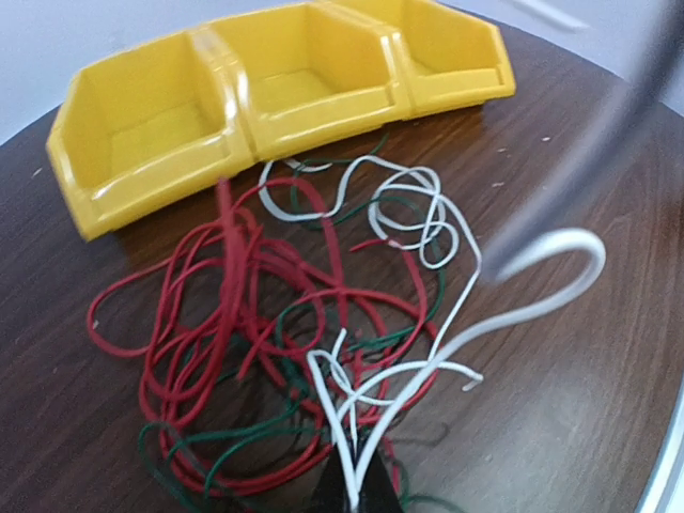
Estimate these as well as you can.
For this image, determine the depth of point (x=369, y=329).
About 7.0 in
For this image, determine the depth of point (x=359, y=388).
About 6.2 in
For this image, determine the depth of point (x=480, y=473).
About 5.3 in
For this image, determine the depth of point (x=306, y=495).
About 5.2 in
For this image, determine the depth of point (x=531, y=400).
About 6.1 in
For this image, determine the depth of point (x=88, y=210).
About 6.9 in
